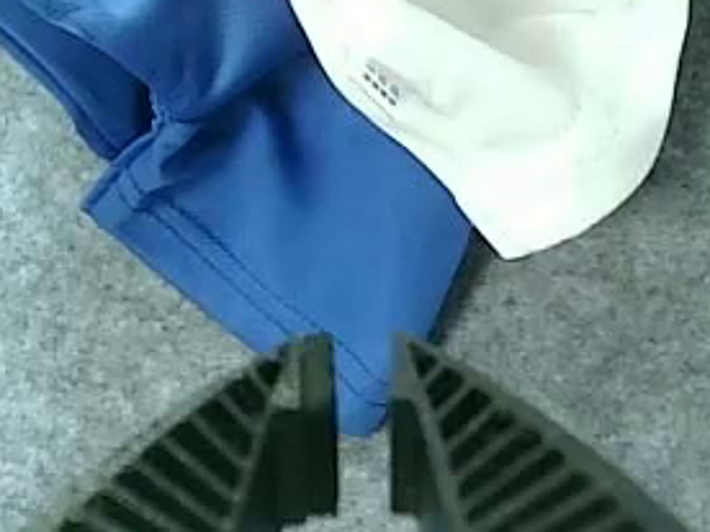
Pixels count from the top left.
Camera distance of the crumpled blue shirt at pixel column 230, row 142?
About 12.0 inches

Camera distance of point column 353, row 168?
About 11.6 inches

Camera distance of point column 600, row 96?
About 9.3 inches

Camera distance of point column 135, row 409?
About 12.5 inches

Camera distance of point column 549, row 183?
About 9.2 inches

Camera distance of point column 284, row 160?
About 11.9 inches

